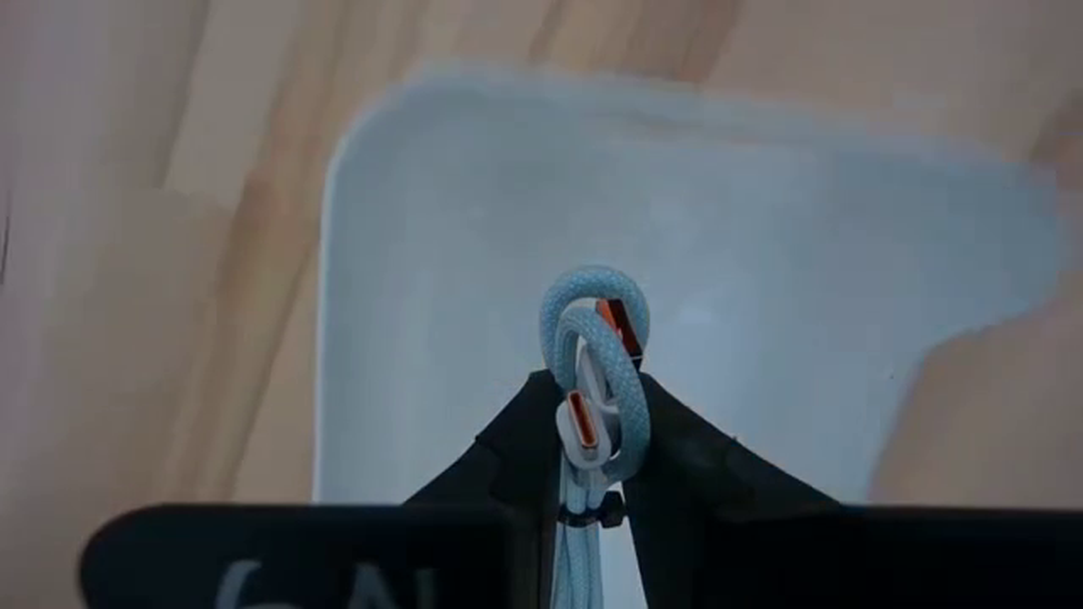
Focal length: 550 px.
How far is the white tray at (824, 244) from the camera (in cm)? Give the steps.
True size ~ 24.2 cm
Edges: (322, 283), (1033, 304)
Size in pixels = sqrt((1033 - 322)**2 + (304 - 283)**2) = 711 px
Depth = focal length * true size / size in pixels = 550 * 24.2 / 711 = 18.7 cm
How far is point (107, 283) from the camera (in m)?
0.165
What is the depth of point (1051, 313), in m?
0.193
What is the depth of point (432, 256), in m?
0.168
